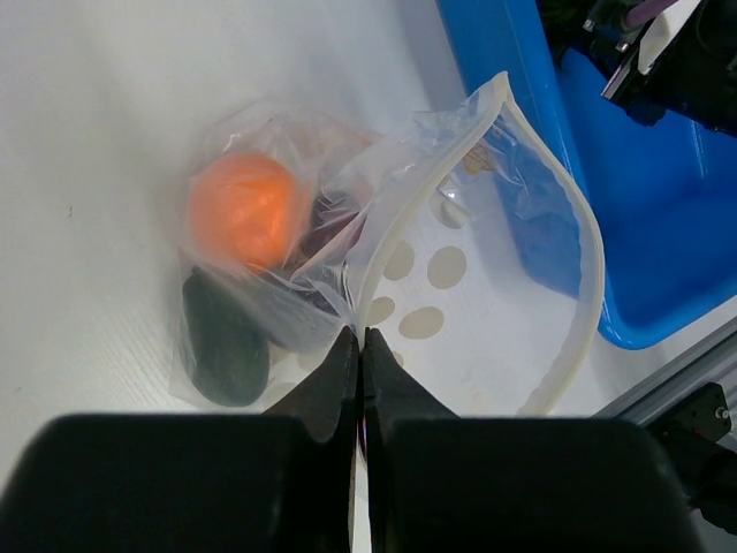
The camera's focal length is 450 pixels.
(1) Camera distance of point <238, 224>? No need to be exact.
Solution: It's 12 inches away.
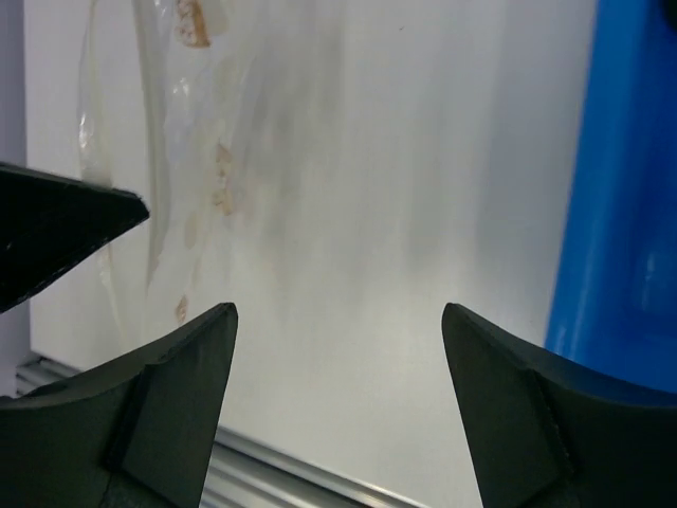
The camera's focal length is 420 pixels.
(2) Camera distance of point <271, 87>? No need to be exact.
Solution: It's 16 inches away.
